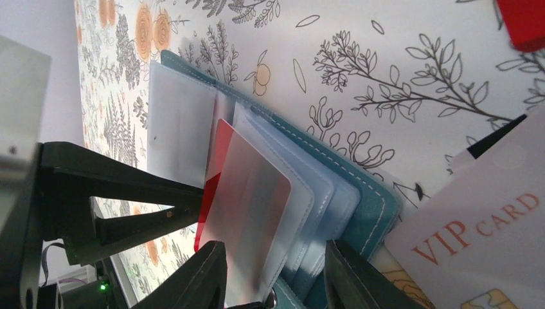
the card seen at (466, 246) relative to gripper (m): 0.046 to the right, 0.023 up, 0.019 back
